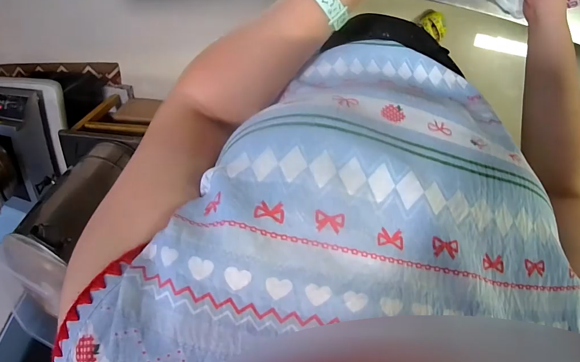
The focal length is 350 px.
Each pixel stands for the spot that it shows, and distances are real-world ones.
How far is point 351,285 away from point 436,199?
7.5cm

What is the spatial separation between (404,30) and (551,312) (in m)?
0.386

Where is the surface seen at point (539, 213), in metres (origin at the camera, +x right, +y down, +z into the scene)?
(0.176, 0.028, 0.204)

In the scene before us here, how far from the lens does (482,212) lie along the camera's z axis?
20.3cm

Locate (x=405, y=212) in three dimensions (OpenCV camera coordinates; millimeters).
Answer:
(69, 20, 204)

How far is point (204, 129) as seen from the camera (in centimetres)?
29.9

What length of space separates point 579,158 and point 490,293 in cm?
25.0

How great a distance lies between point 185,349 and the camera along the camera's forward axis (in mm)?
161

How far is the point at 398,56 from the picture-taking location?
36.2 cm

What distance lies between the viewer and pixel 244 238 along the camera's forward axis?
0.189 metres

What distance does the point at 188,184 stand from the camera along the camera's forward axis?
0.809ft

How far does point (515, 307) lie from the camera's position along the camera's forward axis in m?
0.176

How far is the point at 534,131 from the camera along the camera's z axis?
330 millimetres

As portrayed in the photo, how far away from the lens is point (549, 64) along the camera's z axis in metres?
0.298

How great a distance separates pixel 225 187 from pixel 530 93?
0.364 metres

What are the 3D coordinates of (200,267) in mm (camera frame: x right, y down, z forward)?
(-48, 46, 178)
